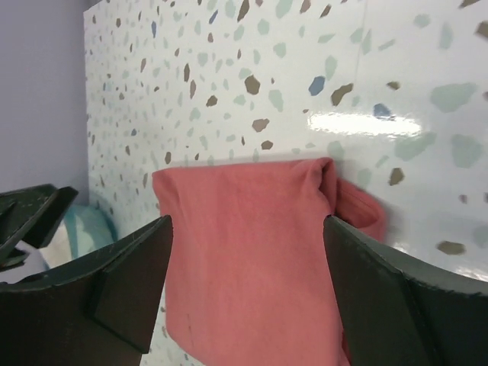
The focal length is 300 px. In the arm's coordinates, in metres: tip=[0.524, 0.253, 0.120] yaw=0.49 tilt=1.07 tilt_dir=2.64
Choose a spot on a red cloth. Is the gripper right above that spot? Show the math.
Red cloth: at (252, 299)
Spot straight below the gripper: (341, 207)
Offset right in the picture ≈ -0.080 m
Offset up in the picture ≈ -0.089 m
Picture right, in the arm's axes = (cos(yaw), sin(yaw)) = (cos(0.49), sin(0.49)) = (0.882, 0.471)
Picture up, in the arm's axes = (-sin(yaw), cos(yaw)) = (-0.471, 0.882)
Move = offset right × picture right + offset up × picture up = -0.080 × (0.882, 0.471) + (-0.089) × (-0.471, 0.882) = (-0.029, -0.116) m
New position = tip + move = (0.524, 0.253) + (-0.029, -0.116) = (0.495, 0.137) m
Distance to move = √((-0.029)² + (-0.116)²) = 0.120 m
Lined up (within 0.02 m)? 0.120 ≥ 0.02, so no
